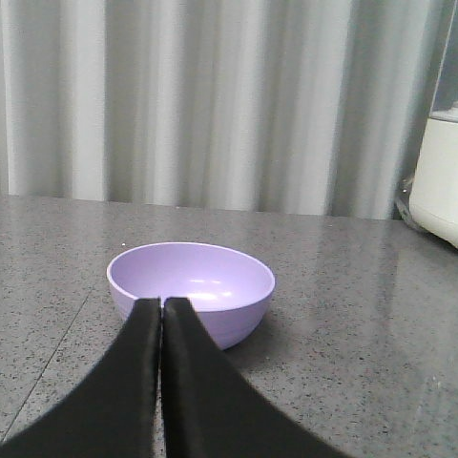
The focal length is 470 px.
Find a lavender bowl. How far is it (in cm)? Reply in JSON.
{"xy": [228, 286], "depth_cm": 41.9}
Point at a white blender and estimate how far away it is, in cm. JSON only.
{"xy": [441, 186], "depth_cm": 61.2}
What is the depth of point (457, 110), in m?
0.63
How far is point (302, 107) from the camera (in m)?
0.75
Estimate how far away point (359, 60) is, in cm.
72.8
